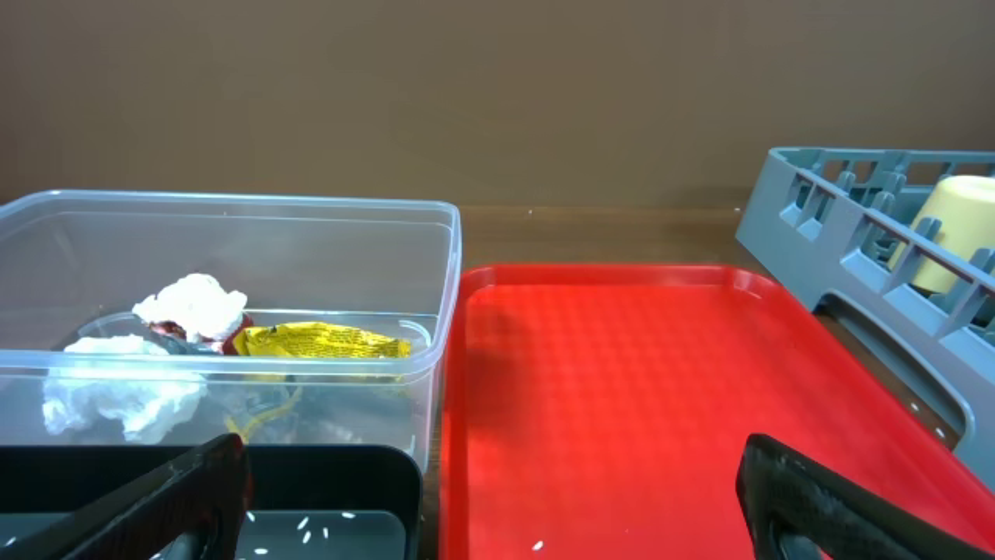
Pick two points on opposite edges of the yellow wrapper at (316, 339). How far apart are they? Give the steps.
Real span ≈ 10.9 cm
Edges: (233, 339), (403, 339)
Span in pixels = 403 - 233 = 170 px
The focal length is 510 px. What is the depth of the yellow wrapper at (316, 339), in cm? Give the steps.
Distance = focal length * real span / span in pixels = 510 * 10.9 / 170 = 32.7 cm
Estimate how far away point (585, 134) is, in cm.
58.2
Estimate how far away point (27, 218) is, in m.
0.351
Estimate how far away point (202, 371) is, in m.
0.220
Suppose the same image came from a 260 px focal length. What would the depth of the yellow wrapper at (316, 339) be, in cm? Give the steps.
Distance = focal length * real span / span in pixels = 260 * 10.9 / 170 = 16.7 cm
